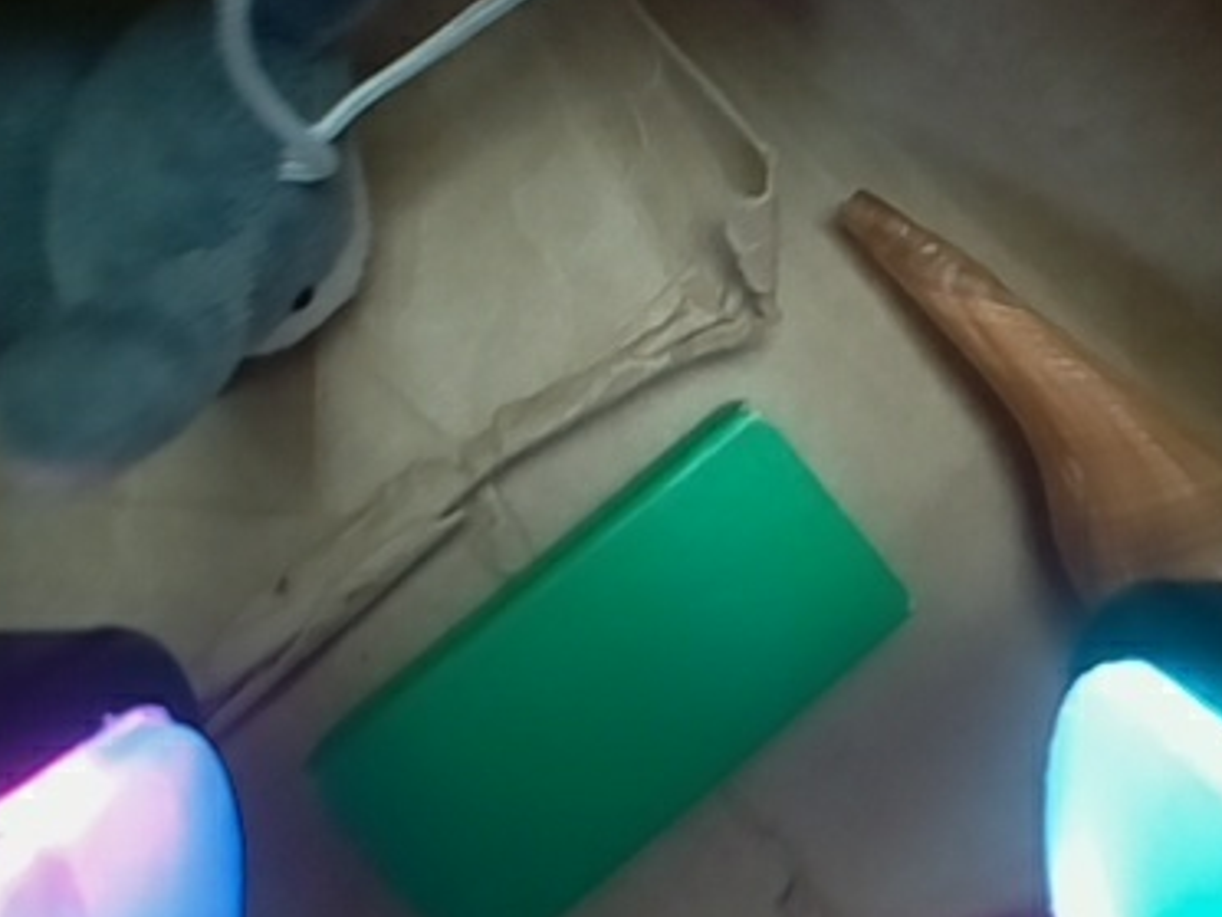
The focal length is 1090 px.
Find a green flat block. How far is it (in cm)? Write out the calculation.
Location: (615, 685)
Endpoints: (385, 875), (834, 500)
Size in the image = √((834 − 385)² + (875 − 500)²) = 585 px
Physical size ≈ 6.1 cm
Distance from the camera = focal length × physical size ÷ size in the image = 1090 × 6.1 ÷ 585 = 11.4 cm
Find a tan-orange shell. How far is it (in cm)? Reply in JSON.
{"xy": [1102, 419], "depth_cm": 11.4}
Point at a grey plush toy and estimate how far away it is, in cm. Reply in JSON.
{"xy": [100, 218], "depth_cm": 9.0}
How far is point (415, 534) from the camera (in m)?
0.12
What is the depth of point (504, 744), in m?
0.11
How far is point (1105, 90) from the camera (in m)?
0.12
